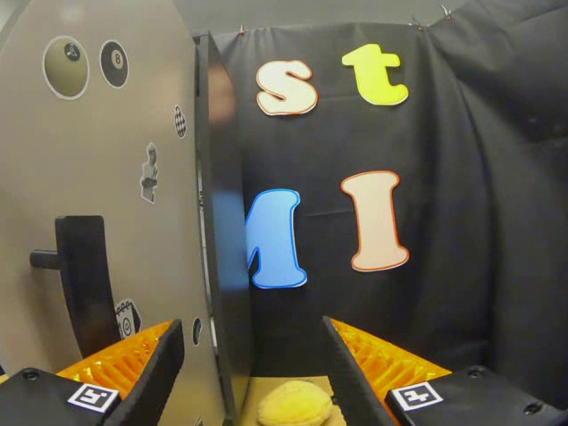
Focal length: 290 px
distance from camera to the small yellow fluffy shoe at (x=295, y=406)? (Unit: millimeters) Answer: Around 527 mm.
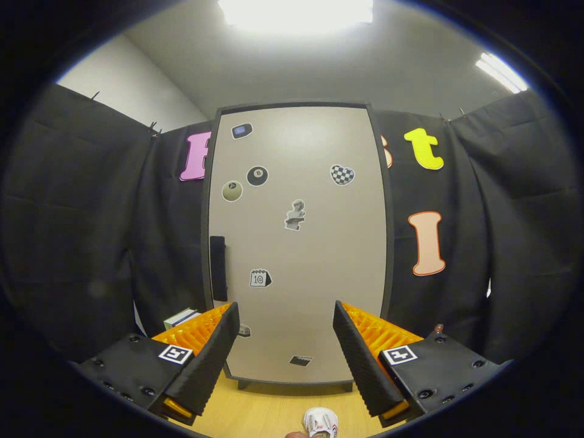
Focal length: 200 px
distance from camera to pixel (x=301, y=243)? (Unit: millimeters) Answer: Around 368 mm.
